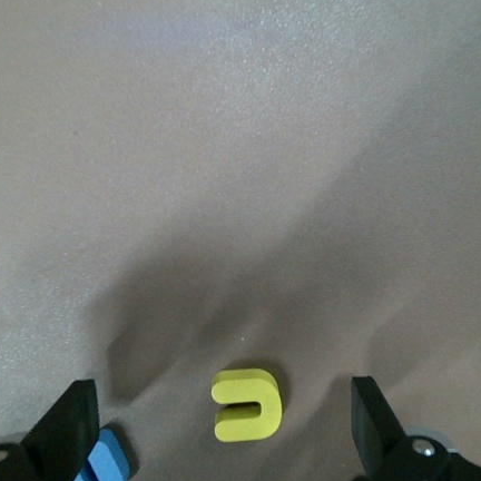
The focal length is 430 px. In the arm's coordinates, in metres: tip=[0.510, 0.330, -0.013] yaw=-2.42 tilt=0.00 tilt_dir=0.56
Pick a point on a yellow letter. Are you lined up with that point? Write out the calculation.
Yellow letter: pixel (248, 403)
Going straight down, the gripper lands at: (225, 384)
Gap right in the picture ≈ 0.009 m
Gap up in the picture ≈ -0.004 m
Picture right, in the arm's axes = (cos(yaw), sin(yaw)) = (cos(-2.42), sin(-2.42)) = (-0.751, -0.661)
Picture up, in the arm's axes = (-sin(yaw), cos(yaw)) = (0.661, -0.751)
Move = gap right × picture right + gap up × picture up = 0.009 × (-0.751, -0.661) + (-0.004) × (0.661, -0.751) = (-0.009, -0.003) m
New position = tip + move = (0.510, 0.330) + (-0.009, -0.003) = (0.501, 0.327) m
Length of the move = √((-0.009)² + (-0.003)²) = 0.009 m
Lined up (within 0.02 m)? 0.009 < 0.02, so yes
